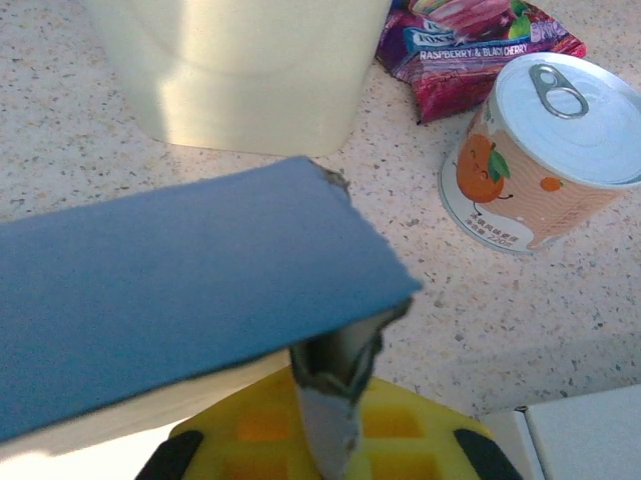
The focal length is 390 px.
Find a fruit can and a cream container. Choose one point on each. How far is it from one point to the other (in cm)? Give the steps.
Fruit can: pixel (546, 160), depth ≈ 15.1 cm
Cream container: pixel (240, 70), depth ≈ 15.9 cm
Offset across the image ≈ 12.6 cm
Depth offset = 15.9 - 15.1 = 0.8 cm
Distance = √(offset across the image² + depth offset²) = √(12.6² + 0.8²) = 12.6 cm
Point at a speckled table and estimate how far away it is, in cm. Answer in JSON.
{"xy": [481, 330], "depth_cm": 18.0}
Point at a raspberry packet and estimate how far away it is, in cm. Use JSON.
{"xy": [471, 45], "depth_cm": 22.8}
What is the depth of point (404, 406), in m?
0.071
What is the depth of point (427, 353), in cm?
17.2
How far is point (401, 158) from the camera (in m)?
0.222
